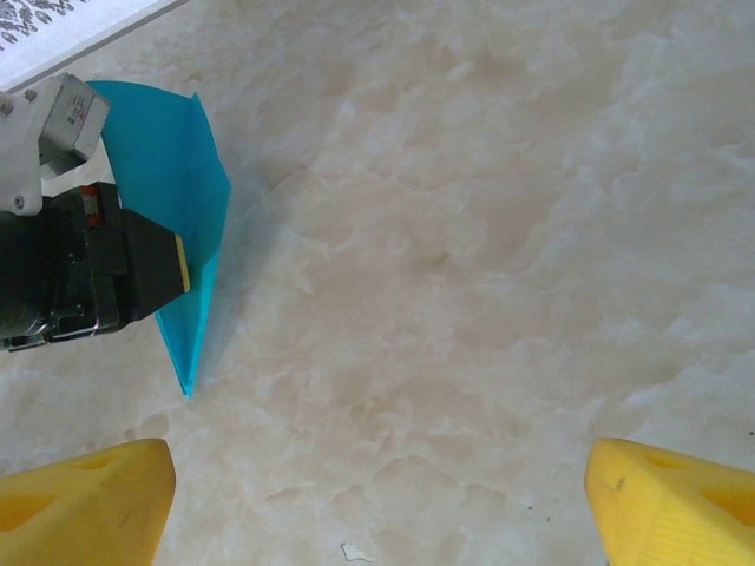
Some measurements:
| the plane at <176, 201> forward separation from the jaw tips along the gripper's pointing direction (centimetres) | 22 |
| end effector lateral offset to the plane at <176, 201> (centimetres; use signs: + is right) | -13 |
